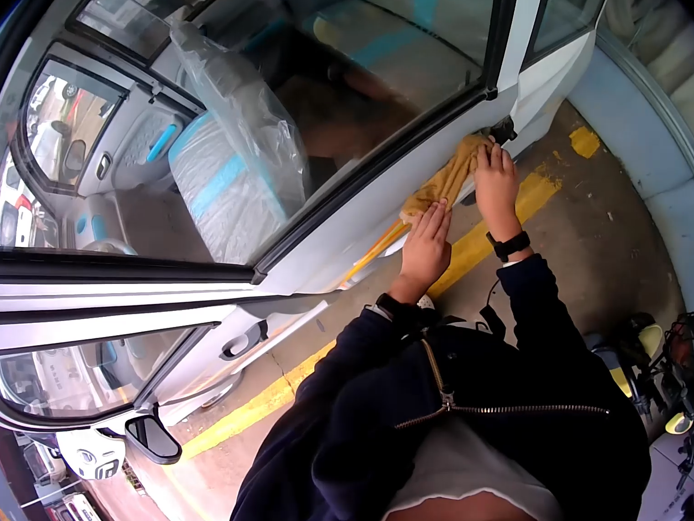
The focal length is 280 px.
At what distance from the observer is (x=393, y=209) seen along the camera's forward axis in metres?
0.573

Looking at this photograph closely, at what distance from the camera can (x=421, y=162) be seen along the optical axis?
0.524m

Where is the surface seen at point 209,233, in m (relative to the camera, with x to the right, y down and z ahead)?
(-0.513, -0.105, 0.961)

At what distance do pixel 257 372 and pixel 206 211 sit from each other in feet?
3.318

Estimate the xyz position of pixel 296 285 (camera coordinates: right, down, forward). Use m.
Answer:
(-0.105, 0.052, 0.578)

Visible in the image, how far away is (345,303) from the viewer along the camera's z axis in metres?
1.471

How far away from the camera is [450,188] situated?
46.2 cm

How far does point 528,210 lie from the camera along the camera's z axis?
3.958ft

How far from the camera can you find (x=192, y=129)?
1024 mm

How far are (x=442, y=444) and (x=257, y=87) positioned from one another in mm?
565

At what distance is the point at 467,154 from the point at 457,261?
934 millimetres

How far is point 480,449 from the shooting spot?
15.6 cm

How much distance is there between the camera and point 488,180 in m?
0.395

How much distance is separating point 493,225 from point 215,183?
3.150 ft

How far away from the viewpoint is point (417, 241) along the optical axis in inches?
18.23

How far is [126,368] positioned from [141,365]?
66 millimetres

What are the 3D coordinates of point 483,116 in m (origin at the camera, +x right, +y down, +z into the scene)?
(0.250, -0.270, 0.427)

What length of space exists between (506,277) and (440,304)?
0.935 m
